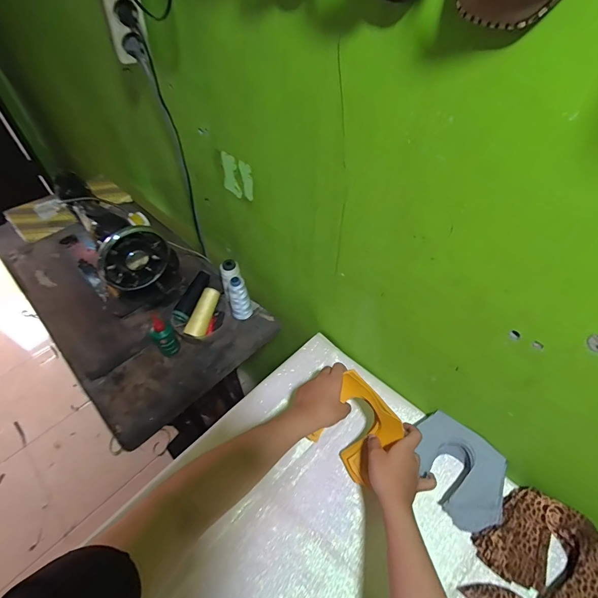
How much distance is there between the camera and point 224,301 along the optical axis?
77.1 centimetres

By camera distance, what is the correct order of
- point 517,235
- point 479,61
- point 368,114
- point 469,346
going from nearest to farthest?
1. point 479,61
2. point 517,235
3. point 368,114
4. point 469,346

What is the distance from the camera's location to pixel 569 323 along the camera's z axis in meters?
0.34

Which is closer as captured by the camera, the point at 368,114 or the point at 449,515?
the point at 368,114

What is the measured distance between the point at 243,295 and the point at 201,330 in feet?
0.38

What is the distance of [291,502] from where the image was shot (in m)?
0.55

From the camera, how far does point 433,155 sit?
1.147 feet

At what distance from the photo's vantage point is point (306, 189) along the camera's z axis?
1.760ft

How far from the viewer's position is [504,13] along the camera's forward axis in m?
0.24

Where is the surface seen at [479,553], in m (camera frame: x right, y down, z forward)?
(0.262, 0.370, 0.493)

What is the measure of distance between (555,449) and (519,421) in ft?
0.24

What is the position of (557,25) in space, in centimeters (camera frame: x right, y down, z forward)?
(17.5, -18.5, 23.0)

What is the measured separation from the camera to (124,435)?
615 millimetres

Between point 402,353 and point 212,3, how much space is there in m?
0.58

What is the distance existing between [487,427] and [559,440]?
0.293ft

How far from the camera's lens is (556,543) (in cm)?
51.5

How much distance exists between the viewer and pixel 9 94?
175.1cm

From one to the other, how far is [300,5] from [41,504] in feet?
5.10

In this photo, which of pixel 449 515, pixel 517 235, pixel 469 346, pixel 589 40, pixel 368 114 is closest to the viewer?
pixel 589 40

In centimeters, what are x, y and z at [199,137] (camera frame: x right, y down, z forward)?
(-19.9, -32.3, 68.0)

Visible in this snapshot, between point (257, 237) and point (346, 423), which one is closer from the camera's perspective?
point (346, 423)

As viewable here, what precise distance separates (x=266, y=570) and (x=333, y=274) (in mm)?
465
